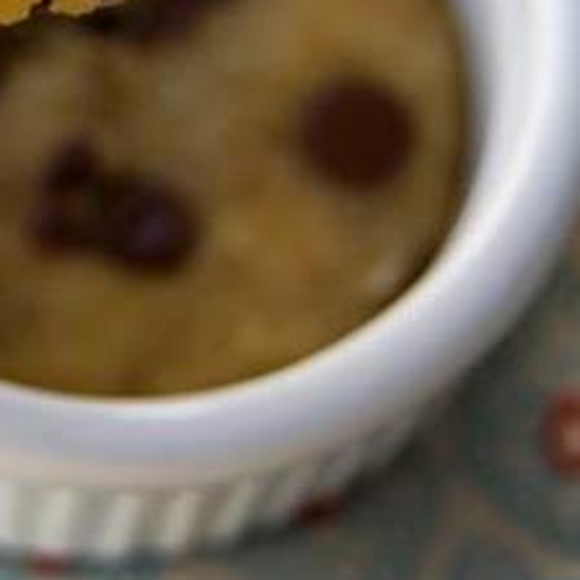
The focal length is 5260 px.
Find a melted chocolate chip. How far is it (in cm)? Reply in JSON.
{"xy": [112, 213], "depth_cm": 50.5}
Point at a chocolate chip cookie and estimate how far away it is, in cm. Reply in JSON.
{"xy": [133, 146], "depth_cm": 50.8}
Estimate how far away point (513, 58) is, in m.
0.499
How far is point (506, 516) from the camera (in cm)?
50.9
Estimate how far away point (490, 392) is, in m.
0.515
